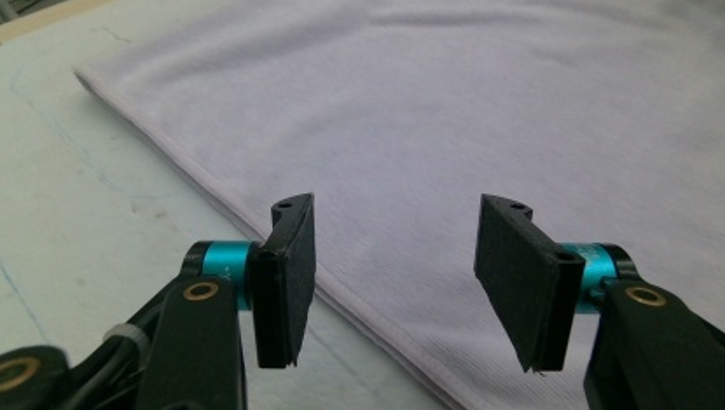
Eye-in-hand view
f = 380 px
pixel 704,267 camera depth: 160 millimeters.
depth margin the towel @ 477,109 over pixel 91,311: 68 millimeters.
camera-to-pixel 673,131 distance: 207 millimeters.
true distance pixel 594,131 to the towel @ 477,109: 63 millimeters.
deeper of pixel 182,16 and pixel 481,114: Pixel 182,16.
